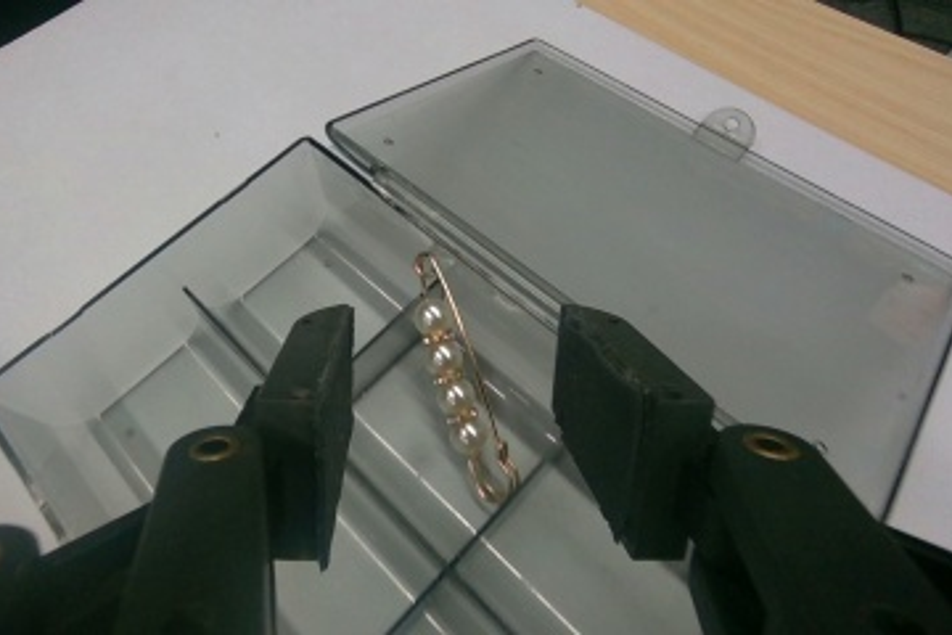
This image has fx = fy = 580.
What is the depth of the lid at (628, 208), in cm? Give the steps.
True size: about 20.7 cm
Edges: (421, 88), (931, 384)
Size in the image = sqrt((931 - 421)^2 + (384 - 88)^2) = 590 px
Depth = focal length * true size / size in the image = 580 * 20.7 / 590 = 20.3 cm
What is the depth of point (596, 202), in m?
0.213
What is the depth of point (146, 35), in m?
0.288
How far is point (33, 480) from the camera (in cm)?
14.1
